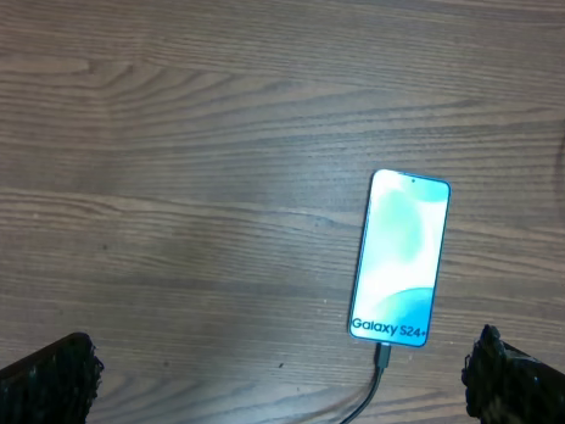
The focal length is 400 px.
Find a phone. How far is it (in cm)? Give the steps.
Location: (395, 284)
Opposite edges: (386, 341), (413, 174)
Span in pixels = √((413 - 386)² + (341 - 174)²) = 169 px
Actual span ≈ 15.7 cm
Distance = focal length × actual span / span in pixels = 400 × 15.7 / 169 = 37.2 cm
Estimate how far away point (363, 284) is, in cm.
36.7
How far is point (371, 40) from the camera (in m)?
0.38
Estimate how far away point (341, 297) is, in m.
0.37
